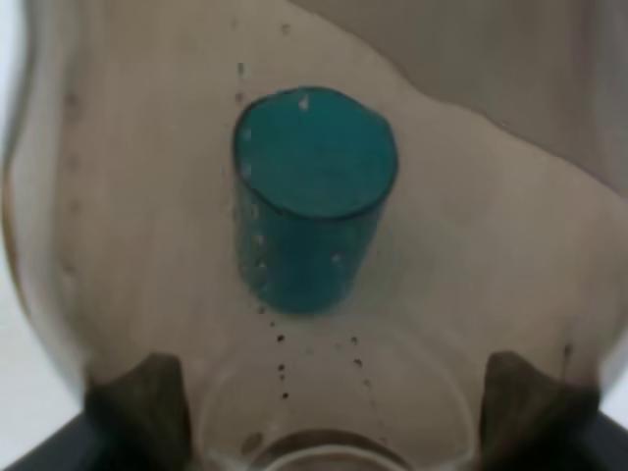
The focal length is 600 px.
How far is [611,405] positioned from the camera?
0.315 m

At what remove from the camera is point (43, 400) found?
0.264 m

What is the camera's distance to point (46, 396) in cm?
26.5

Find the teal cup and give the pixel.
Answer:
(312,196)

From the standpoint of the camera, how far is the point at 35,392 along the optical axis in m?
0.264

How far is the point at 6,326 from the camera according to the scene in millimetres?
275

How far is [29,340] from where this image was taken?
274 millimetres

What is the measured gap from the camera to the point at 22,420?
10.17 inches
